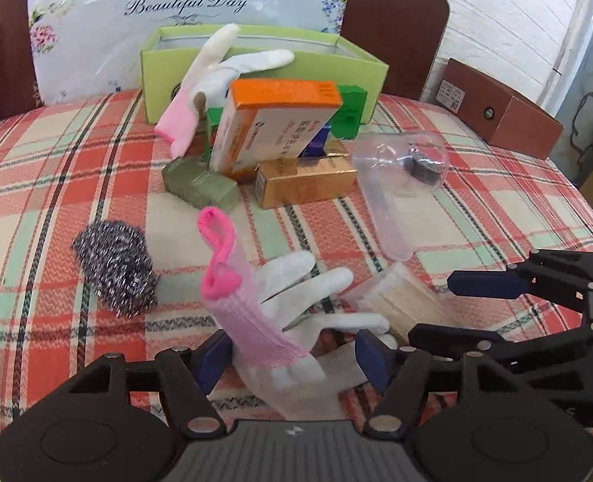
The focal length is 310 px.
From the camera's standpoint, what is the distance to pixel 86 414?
0.166 ft

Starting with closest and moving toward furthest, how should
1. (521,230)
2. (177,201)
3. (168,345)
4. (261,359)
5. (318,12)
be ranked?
(261,359), (168,345), (177,201), (521,230), (318,12)

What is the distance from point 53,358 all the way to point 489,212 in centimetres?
43.3

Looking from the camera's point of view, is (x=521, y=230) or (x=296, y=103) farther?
(x=521, y=230)

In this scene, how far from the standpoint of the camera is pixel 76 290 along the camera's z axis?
0.525 feet

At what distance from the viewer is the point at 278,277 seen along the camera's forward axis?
180 millimetres

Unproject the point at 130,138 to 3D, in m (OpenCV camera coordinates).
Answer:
(-0.172, -0.110, 0.274)

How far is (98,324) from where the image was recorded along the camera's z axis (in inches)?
5.89

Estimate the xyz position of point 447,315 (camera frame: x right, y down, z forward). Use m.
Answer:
(0.104, 0.050, 0.190)

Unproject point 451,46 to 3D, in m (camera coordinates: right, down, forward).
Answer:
(0.321, -0.411, 0.483)

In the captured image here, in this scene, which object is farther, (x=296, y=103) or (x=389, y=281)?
(x=389, y=281)

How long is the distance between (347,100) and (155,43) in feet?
0.795

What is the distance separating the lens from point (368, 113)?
1.206 feet

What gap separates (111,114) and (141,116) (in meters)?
0.048

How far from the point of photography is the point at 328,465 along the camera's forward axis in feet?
0.150

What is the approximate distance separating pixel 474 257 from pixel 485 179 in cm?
19.2

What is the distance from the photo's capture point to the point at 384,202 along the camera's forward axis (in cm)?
27.5

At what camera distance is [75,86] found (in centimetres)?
33.5

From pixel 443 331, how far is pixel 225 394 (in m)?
0.121

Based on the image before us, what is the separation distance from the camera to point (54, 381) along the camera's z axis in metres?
0.118

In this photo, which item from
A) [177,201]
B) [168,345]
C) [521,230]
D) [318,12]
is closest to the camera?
[168,345]

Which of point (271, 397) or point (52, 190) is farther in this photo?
point (52, 190)

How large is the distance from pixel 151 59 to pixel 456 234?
345 mm
